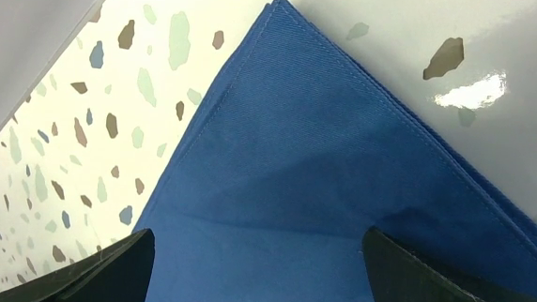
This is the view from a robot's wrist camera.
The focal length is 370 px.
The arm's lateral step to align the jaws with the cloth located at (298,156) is 1.6 centimetres right.
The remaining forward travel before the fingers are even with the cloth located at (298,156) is 2.9 centimetres.
